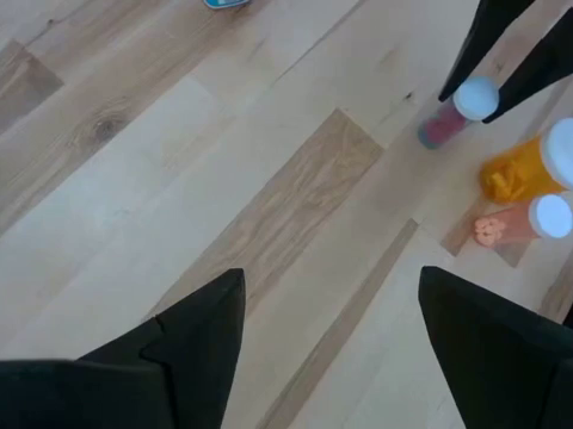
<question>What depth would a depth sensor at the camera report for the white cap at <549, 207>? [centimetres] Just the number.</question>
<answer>22.6</answer>
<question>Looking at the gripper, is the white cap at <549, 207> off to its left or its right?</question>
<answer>right</answer>
